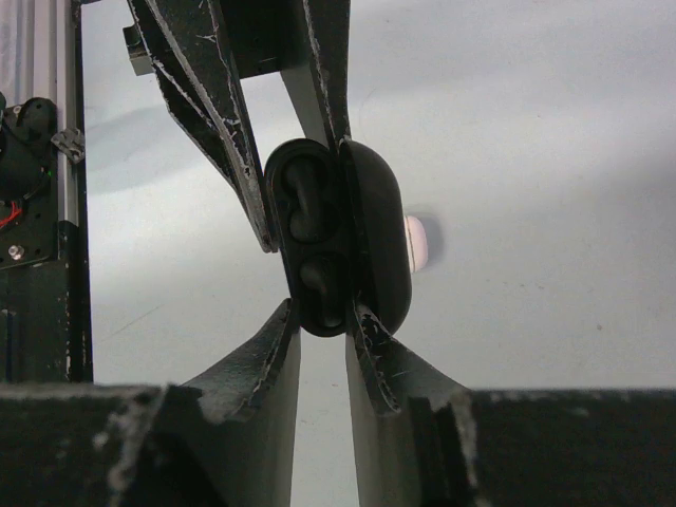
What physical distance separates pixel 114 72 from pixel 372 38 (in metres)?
0.30

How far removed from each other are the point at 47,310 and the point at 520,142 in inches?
19.62

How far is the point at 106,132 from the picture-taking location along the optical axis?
49.8 cm

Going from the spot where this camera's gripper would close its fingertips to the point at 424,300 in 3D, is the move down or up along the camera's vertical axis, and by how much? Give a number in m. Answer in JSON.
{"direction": "down", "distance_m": 0.025}

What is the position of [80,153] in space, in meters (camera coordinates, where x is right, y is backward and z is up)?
(-0.290, -0.501, 0.113)

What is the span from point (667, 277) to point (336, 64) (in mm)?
403

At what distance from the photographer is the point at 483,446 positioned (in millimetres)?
33

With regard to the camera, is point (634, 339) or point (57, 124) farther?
point (57, 124)

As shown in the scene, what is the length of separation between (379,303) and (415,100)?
40.0cm

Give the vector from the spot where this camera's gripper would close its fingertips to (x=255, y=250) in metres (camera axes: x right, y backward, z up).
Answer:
(-0.076, -0.292, 0.020)

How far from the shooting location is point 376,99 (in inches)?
19.21

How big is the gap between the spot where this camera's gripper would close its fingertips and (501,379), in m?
0.29

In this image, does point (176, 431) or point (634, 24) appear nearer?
point (176, 431)

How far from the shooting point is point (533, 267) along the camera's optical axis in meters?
0.42

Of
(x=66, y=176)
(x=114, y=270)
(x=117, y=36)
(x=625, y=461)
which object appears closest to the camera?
(x=625, y=461)

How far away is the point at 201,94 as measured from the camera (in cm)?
13.4

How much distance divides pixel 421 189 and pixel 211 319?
238 millimetres

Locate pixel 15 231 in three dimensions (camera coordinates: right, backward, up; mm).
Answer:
(-334, -456, 22)

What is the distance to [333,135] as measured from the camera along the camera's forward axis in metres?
0.15

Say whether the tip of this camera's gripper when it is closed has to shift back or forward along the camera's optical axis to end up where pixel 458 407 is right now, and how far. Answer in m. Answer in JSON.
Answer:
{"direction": "back", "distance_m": 0.112}

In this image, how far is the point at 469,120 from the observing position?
472 mm

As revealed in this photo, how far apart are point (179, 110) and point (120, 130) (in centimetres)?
37.9

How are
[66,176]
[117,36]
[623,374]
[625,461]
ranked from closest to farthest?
[625,461], [623,374], [66,176], [117,36]

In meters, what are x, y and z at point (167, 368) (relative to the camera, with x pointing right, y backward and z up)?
(-0.157, -0.411, -0.105)

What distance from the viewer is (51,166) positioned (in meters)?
0.48

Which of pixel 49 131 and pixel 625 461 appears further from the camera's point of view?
pixel 49 131

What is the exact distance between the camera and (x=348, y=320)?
13.4 centimetres
